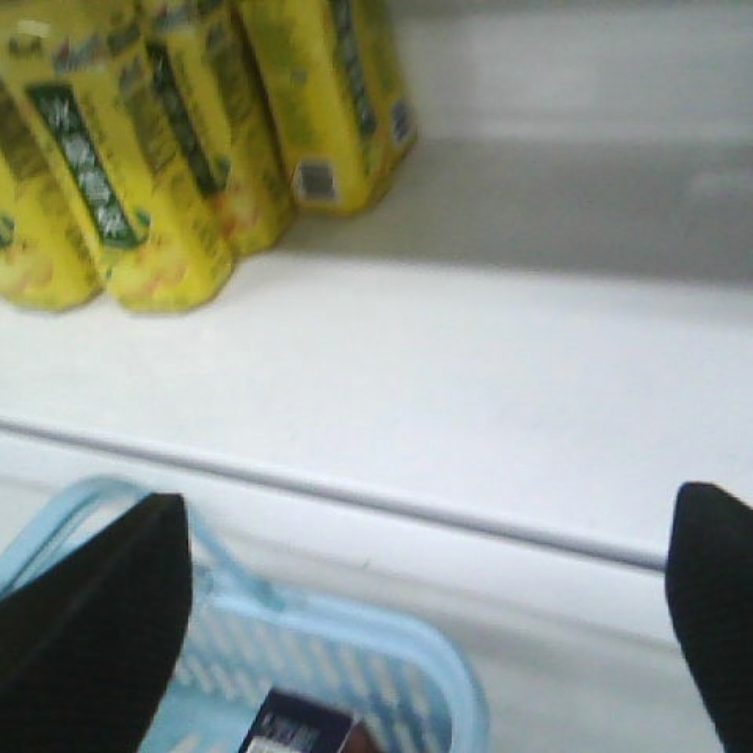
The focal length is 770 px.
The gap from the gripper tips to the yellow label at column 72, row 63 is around 31.3 cm.
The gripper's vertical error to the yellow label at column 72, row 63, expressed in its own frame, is 6.8 cm up.
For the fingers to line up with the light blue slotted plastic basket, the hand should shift 2.1 cm left.
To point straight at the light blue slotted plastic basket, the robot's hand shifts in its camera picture down.
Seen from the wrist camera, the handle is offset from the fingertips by 14.3 cm left.
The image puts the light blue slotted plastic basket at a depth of 36.0 cm.
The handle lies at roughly 28.9 cm from the camera.
